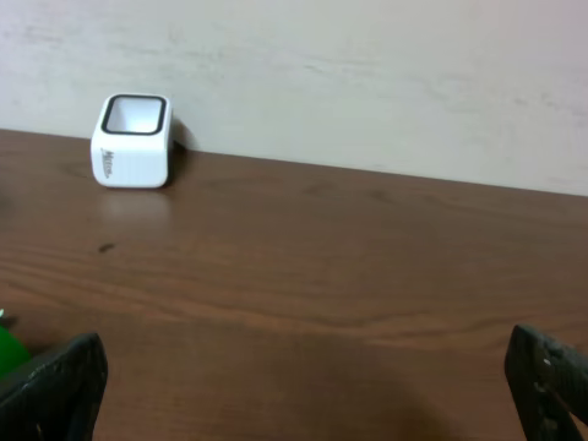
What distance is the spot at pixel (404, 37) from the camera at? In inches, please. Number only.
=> 20
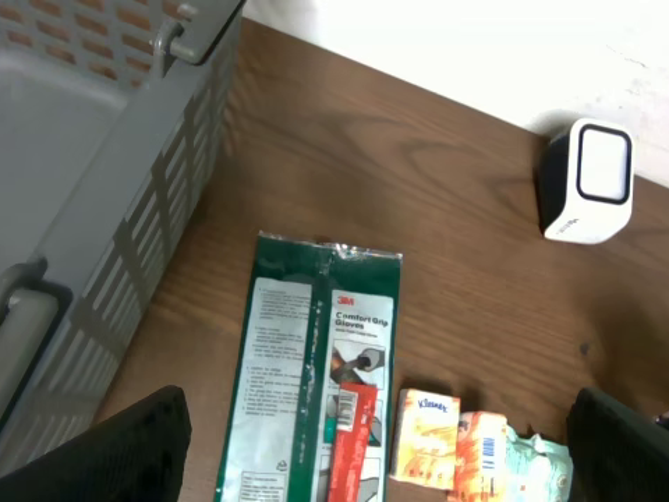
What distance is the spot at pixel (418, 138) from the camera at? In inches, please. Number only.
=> 21
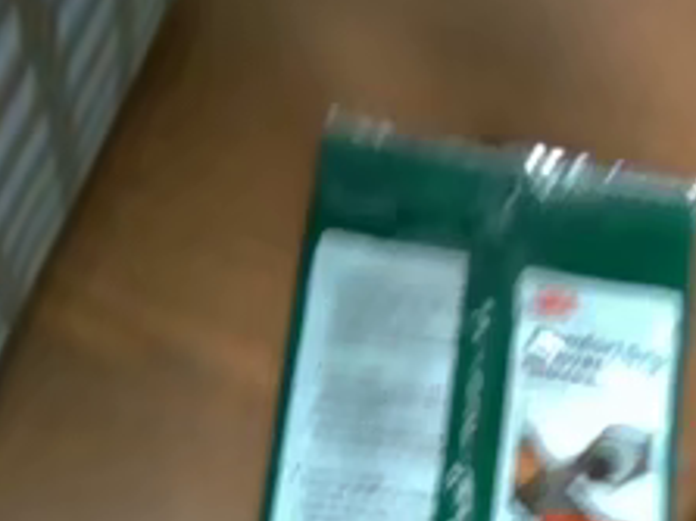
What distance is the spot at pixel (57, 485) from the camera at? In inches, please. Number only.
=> 13
